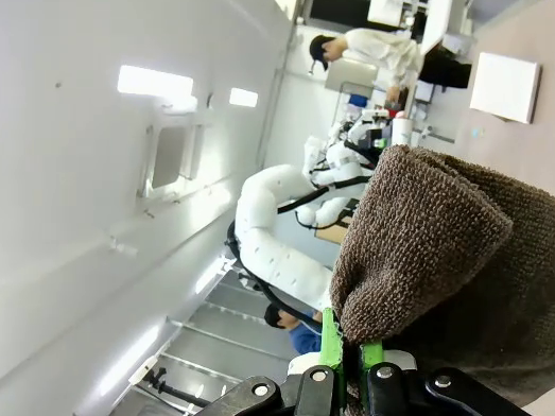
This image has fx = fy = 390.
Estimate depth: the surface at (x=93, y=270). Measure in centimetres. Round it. 248 cm.
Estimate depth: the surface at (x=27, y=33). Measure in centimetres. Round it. 143 cm.
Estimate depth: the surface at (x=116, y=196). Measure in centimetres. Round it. 259 cm.
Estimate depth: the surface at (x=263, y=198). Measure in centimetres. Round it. 103 cm.
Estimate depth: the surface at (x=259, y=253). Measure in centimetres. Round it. 96 cm.
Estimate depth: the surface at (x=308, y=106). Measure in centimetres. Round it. 601 cm.
